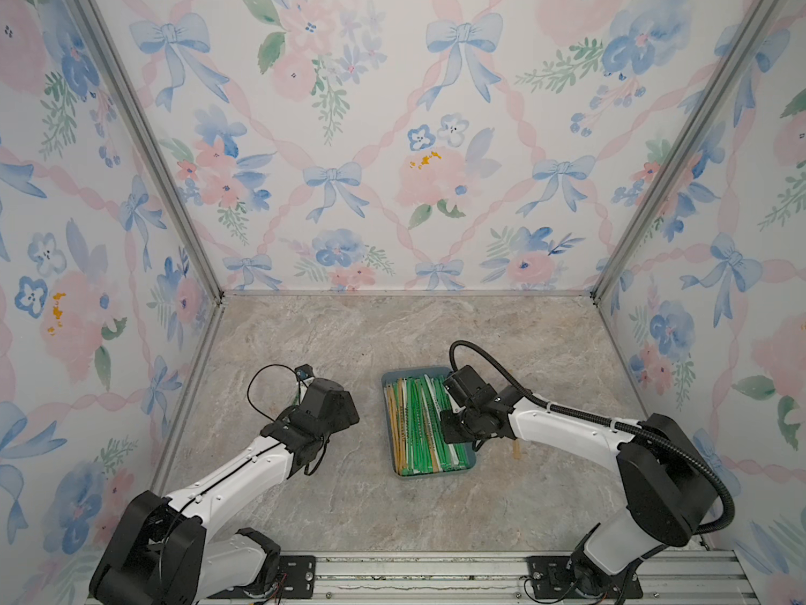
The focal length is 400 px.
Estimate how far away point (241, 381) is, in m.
1.039
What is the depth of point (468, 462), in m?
0.903
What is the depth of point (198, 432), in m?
0.950
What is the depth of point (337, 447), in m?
0.930
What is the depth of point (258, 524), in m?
0.821
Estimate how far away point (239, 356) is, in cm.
109.1
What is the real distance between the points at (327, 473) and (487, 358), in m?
0.455
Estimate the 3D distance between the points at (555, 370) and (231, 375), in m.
0.857
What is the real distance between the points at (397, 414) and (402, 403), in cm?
3.3
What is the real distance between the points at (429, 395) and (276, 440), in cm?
47.5
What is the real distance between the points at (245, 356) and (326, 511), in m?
0.476
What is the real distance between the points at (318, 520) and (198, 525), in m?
0.438
